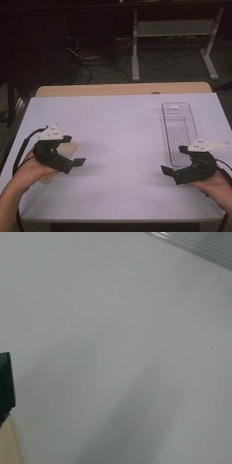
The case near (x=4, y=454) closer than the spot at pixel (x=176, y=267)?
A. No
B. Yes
B
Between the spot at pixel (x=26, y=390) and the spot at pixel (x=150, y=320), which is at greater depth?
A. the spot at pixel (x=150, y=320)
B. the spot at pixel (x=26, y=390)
A
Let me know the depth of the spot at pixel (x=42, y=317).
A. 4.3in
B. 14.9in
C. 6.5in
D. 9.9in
D
